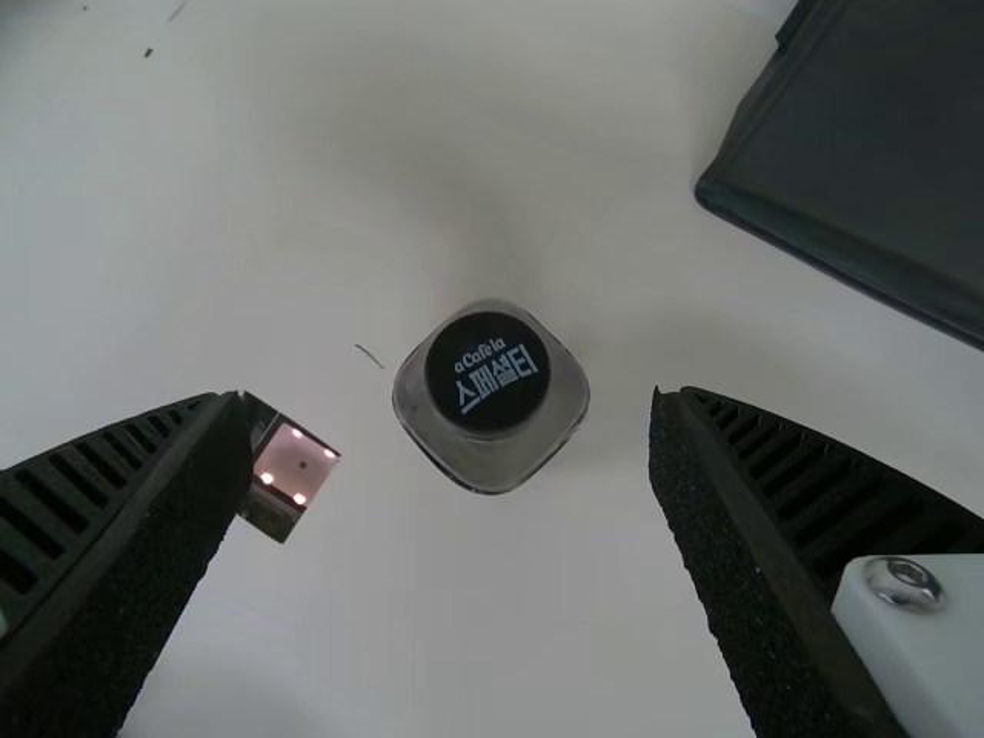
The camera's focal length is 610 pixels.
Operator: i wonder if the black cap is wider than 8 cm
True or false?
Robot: False.
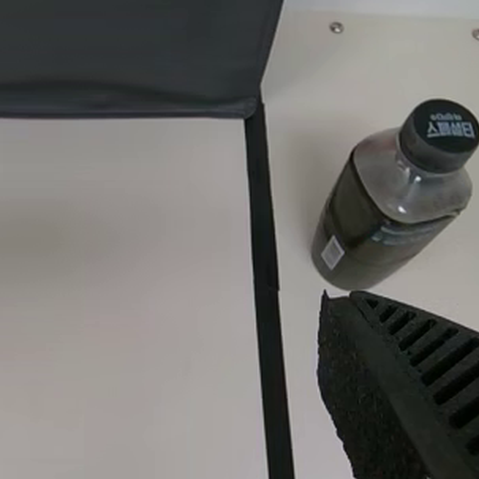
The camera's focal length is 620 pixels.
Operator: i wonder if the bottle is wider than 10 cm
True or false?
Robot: False.
